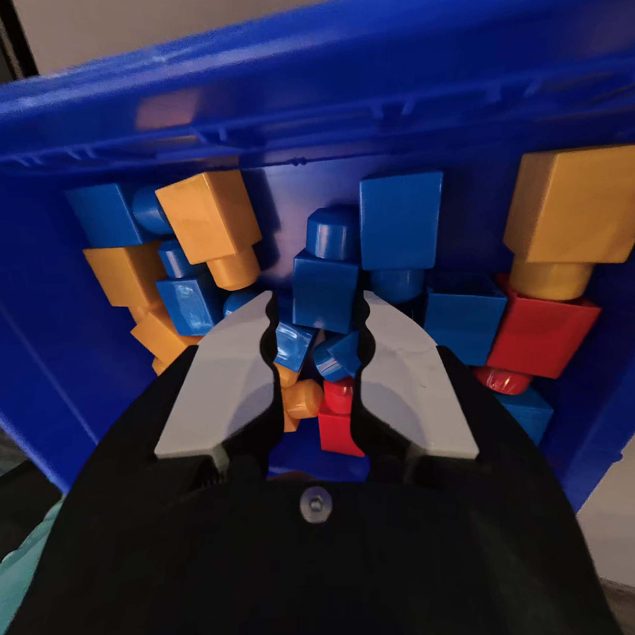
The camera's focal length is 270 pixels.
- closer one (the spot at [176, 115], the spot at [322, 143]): The spot at [176, 115]
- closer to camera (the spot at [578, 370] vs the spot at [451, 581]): The spot at [451, 581]
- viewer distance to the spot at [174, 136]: 7.5 cm
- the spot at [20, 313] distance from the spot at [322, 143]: 17.3 cm
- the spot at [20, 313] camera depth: 14.1 cm
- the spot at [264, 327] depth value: 10.0 cm
